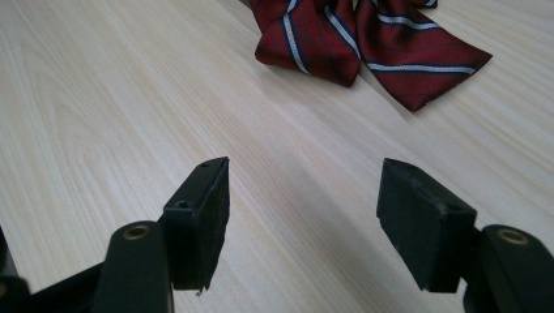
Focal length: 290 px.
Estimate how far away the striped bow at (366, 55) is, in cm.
17.6
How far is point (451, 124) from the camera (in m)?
0.166
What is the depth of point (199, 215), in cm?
6.9
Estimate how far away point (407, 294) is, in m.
0.140
